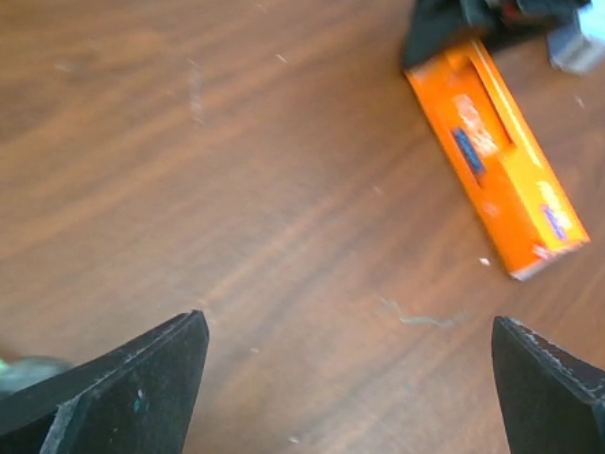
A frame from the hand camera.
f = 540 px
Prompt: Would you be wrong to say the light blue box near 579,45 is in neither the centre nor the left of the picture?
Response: No.

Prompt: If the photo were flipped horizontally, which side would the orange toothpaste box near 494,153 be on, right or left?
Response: Left.

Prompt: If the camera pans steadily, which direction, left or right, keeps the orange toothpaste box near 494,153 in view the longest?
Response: Right.

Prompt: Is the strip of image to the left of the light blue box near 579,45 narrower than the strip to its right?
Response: No.

